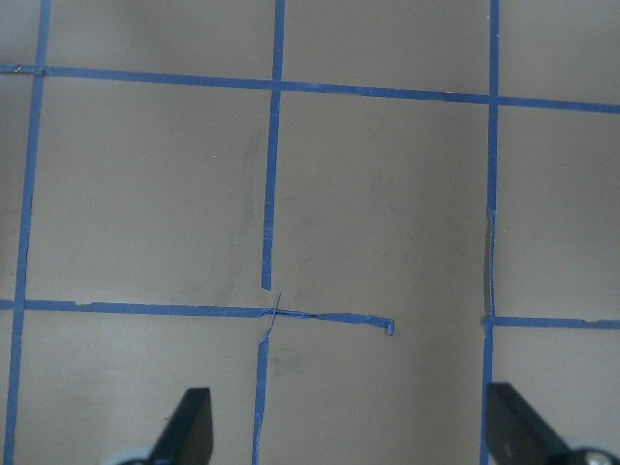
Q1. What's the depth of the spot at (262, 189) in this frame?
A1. 46.3cm.

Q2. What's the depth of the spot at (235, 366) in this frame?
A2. 45.4cm.

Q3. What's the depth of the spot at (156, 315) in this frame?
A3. 45.1cm.

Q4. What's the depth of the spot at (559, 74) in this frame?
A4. 48.9cm.

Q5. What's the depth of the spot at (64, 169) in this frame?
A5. 45.0cm.

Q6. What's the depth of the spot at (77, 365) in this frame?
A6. 44.3cm.

